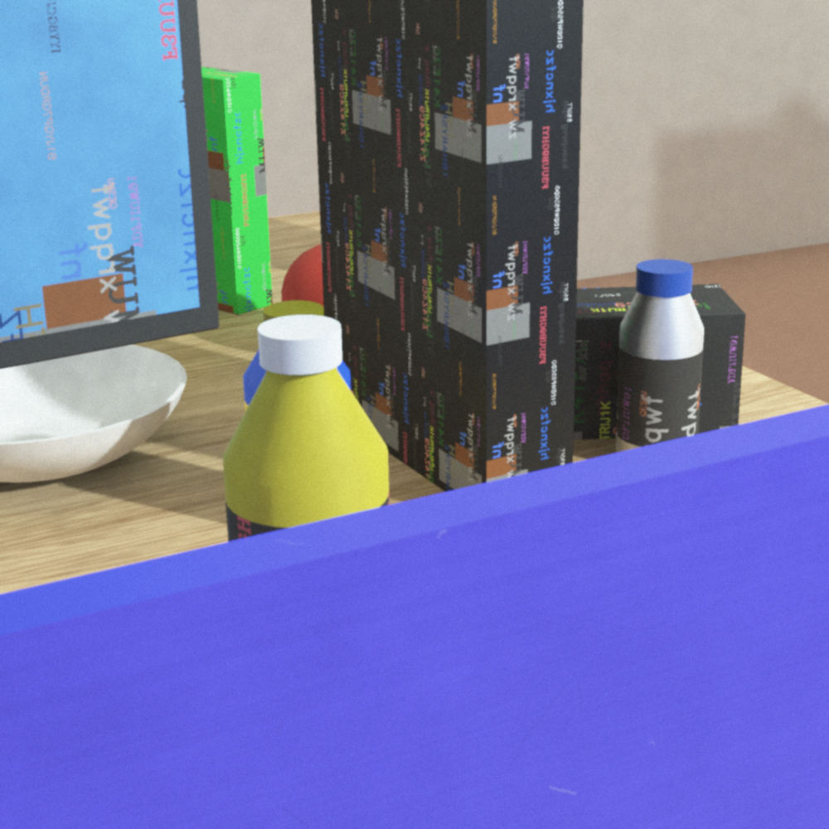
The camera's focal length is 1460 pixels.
Please tell me the depth of the point at (x=76, y=341) as seen from the camera.
62.1 cm
Tell me the distance from the camera to the bottle at (x=659, y=358).
78.4 cm
Tell me if the point at (x=412, y=462) is nearer to the camera than 200 cm. (Y/N)
Y
By how much does the camera's distance to the point at (x=336, y=151) exceed its distance to the point at (x=181, y=678)?
46.9 cm
